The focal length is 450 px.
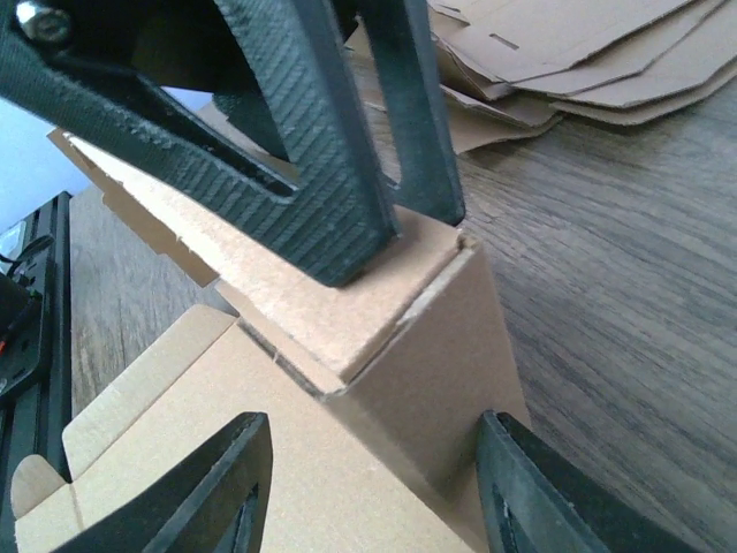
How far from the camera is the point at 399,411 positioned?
2.74 inches

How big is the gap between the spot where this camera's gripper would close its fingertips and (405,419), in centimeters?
2.7

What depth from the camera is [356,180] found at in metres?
0.063

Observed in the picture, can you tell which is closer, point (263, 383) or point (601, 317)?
point (601, 317)

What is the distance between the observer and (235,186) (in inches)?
2.78

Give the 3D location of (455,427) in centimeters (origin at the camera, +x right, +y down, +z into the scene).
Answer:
(1.7, 2.8, 8.4)

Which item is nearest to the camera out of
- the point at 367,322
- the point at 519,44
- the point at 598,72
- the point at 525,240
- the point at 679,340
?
the point at 367,322

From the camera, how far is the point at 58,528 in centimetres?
23.5

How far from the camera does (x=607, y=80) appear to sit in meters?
0.269

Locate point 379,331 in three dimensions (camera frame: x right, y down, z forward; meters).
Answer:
(0.002, 0.008, 0.063)

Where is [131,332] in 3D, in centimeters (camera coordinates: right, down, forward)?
(-17.5, 4.2, 33.3)

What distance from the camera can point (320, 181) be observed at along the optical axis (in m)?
0.065

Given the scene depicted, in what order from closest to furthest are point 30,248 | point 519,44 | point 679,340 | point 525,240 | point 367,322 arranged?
point 367,322 → point 679,340 → point 525,240 → point 519,44 → point 30,248

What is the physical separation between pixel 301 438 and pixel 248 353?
7.2cm

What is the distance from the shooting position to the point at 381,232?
6.5 cm

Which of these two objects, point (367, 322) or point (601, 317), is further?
point (601, 317)

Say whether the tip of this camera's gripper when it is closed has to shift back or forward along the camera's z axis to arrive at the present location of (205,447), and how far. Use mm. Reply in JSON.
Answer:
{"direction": "back", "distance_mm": 20}

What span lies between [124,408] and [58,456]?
5.1 cm

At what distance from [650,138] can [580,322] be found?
0.127 meters

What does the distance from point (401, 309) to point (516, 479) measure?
0.114ft

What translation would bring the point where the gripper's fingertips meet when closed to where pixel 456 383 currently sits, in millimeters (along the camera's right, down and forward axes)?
(14, -16, -17)

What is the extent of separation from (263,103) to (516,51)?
0.304 m

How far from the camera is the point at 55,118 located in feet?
0.251

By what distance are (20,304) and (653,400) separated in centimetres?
46.3

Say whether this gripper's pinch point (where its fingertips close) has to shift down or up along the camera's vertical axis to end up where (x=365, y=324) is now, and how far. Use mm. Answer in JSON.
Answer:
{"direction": "up", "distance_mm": 28}

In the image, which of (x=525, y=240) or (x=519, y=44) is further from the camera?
(x=519, y=44)

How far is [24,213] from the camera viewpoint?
0.634 m
